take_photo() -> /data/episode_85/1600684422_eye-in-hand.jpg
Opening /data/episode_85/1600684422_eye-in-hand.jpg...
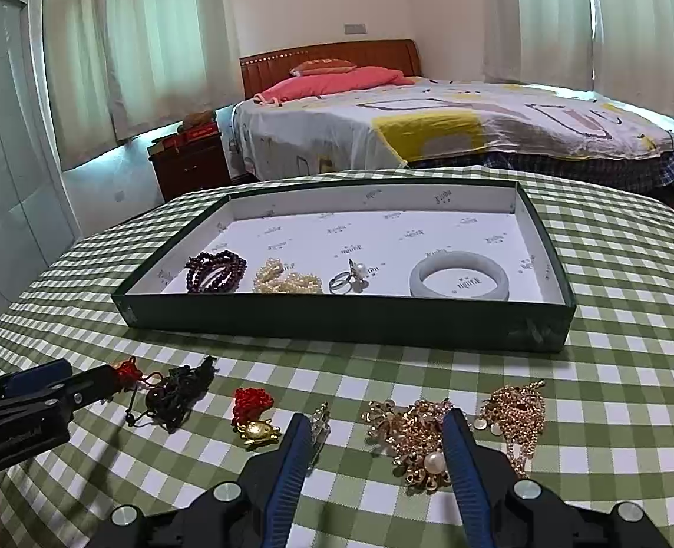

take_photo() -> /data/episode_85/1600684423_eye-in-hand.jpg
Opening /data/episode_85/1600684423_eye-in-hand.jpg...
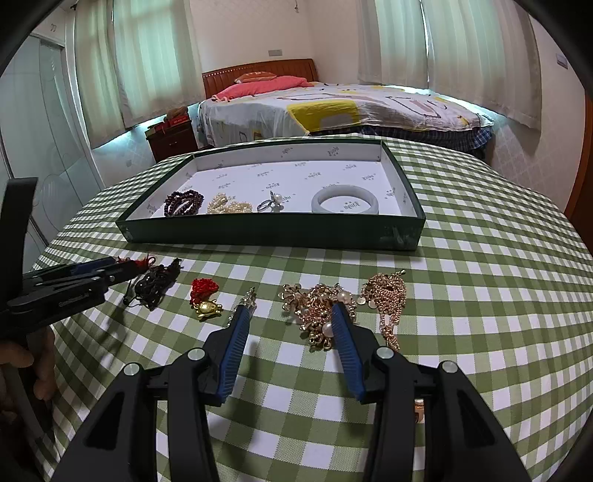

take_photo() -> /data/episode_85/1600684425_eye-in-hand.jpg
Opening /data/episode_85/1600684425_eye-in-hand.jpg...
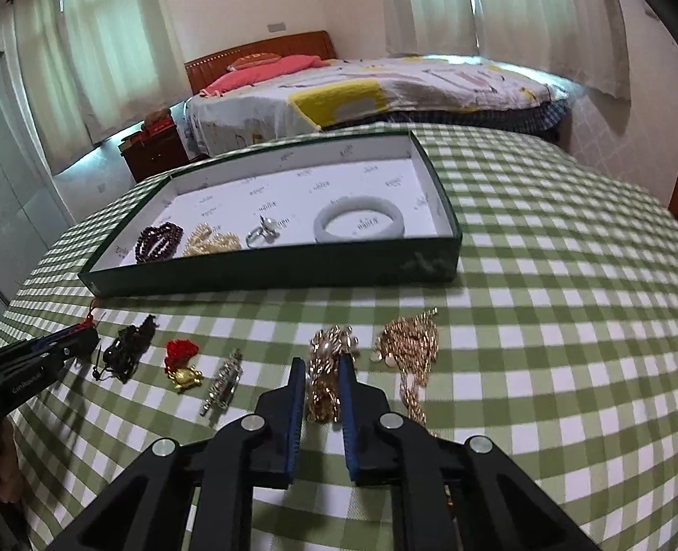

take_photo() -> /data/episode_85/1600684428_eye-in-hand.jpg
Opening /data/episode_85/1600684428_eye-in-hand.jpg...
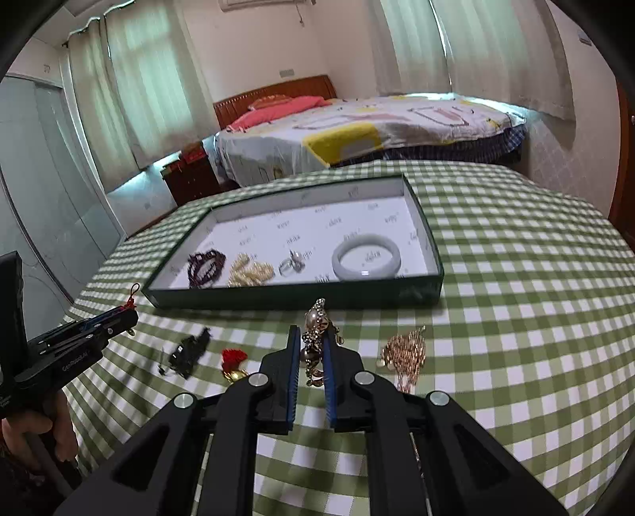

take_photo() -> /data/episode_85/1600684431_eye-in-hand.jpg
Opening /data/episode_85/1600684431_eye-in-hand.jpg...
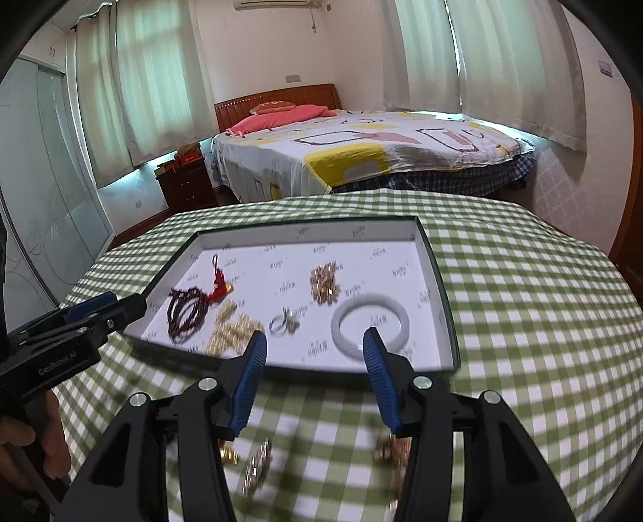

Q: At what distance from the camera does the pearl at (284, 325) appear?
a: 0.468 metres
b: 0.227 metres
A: b
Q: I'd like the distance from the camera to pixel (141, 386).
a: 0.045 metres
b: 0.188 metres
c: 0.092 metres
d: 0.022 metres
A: b
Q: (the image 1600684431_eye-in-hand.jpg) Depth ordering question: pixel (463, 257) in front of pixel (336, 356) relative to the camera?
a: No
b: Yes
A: a
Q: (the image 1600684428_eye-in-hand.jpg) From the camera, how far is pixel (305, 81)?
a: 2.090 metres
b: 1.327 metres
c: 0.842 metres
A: a
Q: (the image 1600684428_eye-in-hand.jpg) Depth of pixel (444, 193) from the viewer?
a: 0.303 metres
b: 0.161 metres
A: a
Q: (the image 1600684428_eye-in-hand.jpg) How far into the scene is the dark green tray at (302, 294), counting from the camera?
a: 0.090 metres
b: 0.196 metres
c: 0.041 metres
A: b
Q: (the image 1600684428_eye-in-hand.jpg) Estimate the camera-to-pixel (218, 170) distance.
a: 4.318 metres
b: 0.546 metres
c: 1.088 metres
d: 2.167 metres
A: d
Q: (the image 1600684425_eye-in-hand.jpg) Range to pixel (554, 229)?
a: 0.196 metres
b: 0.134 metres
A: a
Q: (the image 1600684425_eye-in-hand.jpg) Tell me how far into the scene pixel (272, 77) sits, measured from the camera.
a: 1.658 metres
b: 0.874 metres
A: a
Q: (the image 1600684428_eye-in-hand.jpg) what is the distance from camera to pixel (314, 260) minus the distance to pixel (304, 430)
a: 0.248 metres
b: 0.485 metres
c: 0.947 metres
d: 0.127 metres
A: d
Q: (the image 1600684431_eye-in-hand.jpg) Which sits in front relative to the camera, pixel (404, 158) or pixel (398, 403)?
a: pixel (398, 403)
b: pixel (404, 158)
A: a
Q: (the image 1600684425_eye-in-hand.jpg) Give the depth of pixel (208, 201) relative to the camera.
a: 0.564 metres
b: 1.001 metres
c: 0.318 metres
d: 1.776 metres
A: c
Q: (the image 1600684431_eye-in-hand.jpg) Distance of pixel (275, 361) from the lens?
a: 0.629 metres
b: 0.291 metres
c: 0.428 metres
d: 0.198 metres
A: d
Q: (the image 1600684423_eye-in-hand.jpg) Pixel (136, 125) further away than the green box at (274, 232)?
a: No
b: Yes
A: b
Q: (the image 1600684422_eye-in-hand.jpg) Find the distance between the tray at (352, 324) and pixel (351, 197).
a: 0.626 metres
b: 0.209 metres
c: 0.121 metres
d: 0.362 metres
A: b
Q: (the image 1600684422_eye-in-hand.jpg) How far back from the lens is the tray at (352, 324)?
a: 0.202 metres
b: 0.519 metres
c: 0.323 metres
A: a
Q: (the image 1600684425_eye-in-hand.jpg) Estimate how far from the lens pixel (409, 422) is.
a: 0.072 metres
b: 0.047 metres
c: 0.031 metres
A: a
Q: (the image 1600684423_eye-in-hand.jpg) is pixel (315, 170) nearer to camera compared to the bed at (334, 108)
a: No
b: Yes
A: b
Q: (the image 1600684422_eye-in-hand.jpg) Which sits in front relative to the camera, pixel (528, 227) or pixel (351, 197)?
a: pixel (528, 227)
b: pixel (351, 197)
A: a
